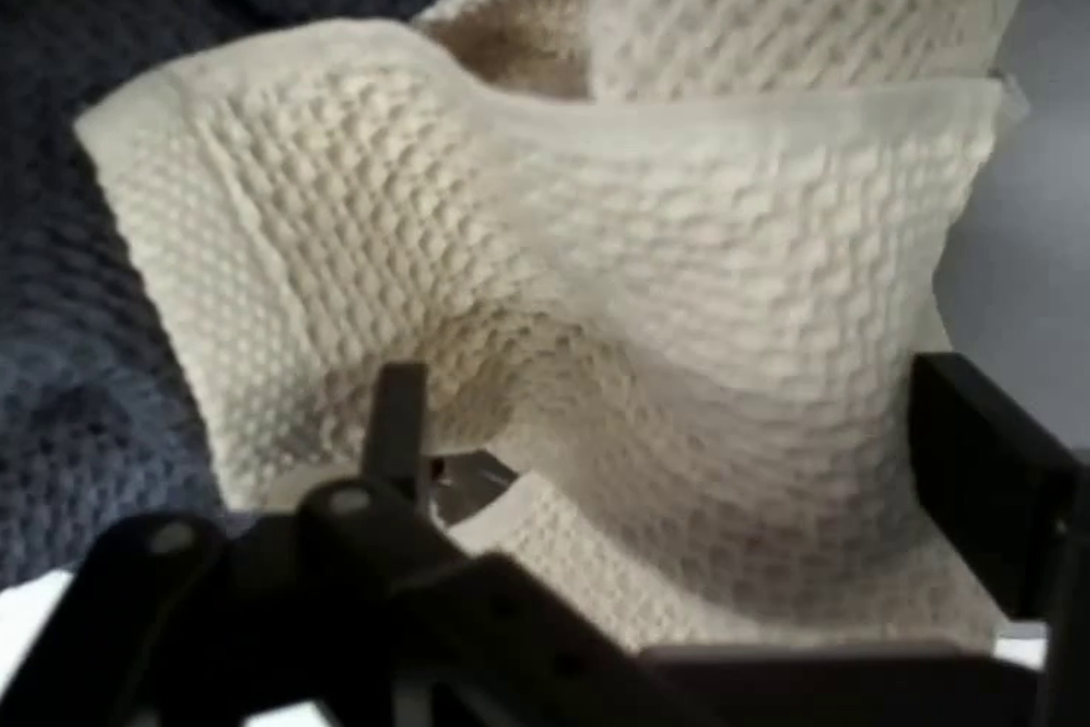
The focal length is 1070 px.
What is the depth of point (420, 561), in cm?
10.2
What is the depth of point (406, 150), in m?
0.145
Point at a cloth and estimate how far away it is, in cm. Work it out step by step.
Position in the image: (601, 193)
Edges: (116, 211), (958, 211)
Span in the image = 958 − 116 = 842 px
True span ≈ 11.0 cm
Distance = focal length × true span ÷ span in the image = 1070 × 11.0 ÷ 842 = 14.0 cm
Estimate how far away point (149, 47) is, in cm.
15.2
